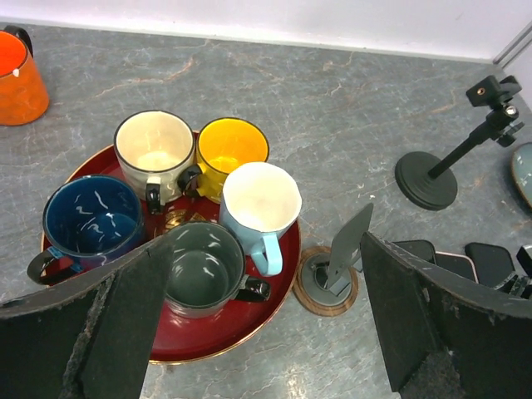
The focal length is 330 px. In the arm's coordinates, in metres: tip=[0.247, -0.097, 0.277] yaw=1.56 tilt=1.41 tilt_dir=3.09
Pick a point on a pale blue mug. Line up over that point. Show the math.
Pale blue mug: at (259, 199)
Spot straight below the gripper: (218, 329)
Error right in the image ≈ 0.026 m
Error up in the image ≈ 0.112 m
Image right, in the arm's axes = (cos(yaw), sin(yaw)) = (cos(1.56), sin(1.56)) = (0.011, 1.000)
Image up, in the arm's axes = (-sin(yaw), cos(yaw)) = (-1.000, 0.011)
Move = error right × image right + error up × image up = 0.026 × (0.011, 1.000) + 0.112 × (-1.000, 0.011) = (-0.112, 0.027) m
Target = tip + move = (0.247, -0.097) + (-0.112, 0.027) = (0.135, -0.070) m
Distance to move = √((-0.112)² + 0.027²) = 0.115 m
Lined up to begin with (within 0.02 m)? 0.115 ≥ 0.02, so no
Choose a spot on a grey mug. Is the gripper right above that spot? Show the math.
Grey mug: at (202, 266)
Spot straight below the gripper: (218, 329)
Error right in the image ≈ -0.025 m
Error up in the image ≈ 0.072 m
Image right, in the arm's axes = (cos(yaw), sin(yaw)) = (cos(1.56), sin(1.56)) = (0.011, 1.000)
Image up, in the arm's axes = (-sin(yaw), cos(yaw)) = (-1.000, 0.011)
Move = error right × image right + error up × image up = -0.025 × (0.011, 1.000) + 0.072 × (-1.000, 0.011) = (-0.072, -0.024) m
Target = tip + move = (0.247, -0.097) + (-0.072, -0.024) = (0.175, -0.121) m
Distance to move = √((-0.072)² + (-0.024)²) = 0.076 m
Lined up (within 0.02 m)? 0.076 ≥ 0.02, so no
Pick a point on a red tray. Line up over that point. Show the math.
Red tray: at (240, 332)
Spot straight below the gripper: (218, 329)
Error right in the image ≈ 0.024 m
Error up in the image ≈ -0.003 m
Image right, in the arm's axes = (cos(yaw), sin(yaw)) = (cos(1.56), sin(1.56)) = (0.011, 1.000)
Image up, in the arm's axes = (-sin(yaw), cos(yaw)) = (-1.000, 0.011)
Move = error right × image right + error up × image up = 0.024 × (0.011, 1.000) + (-0.003) × (-1.000, 0.011) = (0.003, 0.024) m
Target = tip + move = (0.247, -0.097) + (0.003, 0.024) = (0.250, -0.073) m
Distance to move = √(0.003² + 0.024²) = 0.024 m
Lined up to begin with (within 0.02 m)? 0.024 ≥ 0.02, so no
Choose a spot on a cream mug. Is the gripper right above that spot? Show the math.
Cream mug: at (155, 149)
Spot straight below the gripper: (218, 329)
Error right in the image ≈ -0.100 m
Error up in the image ≈ 0.210 m
Image right, in the arm's axes = (cos(yaw), sin(yaw)) = (cos(1.56), sin(1.56)) = (0.011, 1.000)
Image up, in the arm's axes = (-sin(yaw), cos(yaw)) = (-1.000, 0.011)
Move = error right × image right + error up × image up = -0.100 × (0.011, 1.000) + 0.210 × (-1.000, 0.011) = (-0.211, -0.098) m
Target = tip + move = (0.247, -0.097) + (-0.211, -0.098) = (0.036, -0.195) m
Distance to move = √((-0.211)² + (-0.098)²) = 0.233 m
Lined up (within 0.02 m)? 0.233 ≥ 0.02, so no
